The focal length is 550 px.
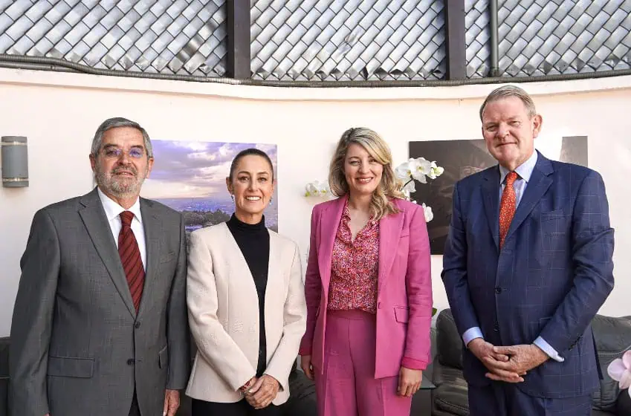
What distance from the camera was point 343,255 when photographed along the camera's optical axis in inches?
89.4

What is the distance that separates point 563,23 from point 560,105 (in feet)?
2.32

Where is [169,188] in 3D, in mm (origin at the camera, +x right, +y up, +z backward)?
(-1006, 136, -3781)

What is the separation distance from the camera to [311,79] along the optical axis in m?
4.13

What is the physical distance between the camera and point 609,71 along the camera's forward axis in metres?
3.93

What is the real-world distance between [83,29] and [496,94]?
112 inches

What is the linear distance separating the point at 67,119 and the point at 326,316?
7.35 ft

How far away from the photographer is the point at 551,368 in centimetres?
188

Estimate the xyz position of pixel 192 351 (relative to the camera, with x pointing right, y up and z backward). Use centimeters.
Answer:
(-77, -90, -342)

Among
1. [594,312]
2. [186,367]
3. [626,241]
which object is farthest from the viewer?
[626,241]

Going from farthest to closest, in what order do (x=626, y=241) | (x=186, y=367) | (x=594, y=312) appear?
1. (x=626, y=241)
2. (x=186, y=367)
3. (x=594, y=312)

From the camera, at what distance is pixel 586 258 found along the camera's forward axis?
72.8 inches

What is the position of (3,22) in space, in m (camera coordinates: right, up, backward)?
(-1.95, 1.16, -3.42)

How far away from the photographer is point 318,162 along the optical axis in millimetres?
4094

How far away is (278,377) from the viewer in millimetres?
2090

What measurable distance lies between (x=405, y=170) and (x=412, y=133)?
1.04 m

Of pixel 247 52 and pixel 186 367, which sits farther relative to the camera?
pixel 247 52

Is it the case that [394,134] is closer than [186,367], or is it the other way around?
[186,367]

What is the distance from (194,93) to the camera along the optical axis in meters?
3.79

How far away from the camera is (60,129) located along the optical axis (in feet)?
11.2

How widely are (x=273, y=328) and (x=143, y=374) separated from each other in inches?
20.1

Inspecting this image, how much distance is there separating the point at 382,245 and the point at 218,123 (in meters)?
2.09

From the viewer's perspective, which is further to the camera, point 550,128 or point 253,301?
point 550,128
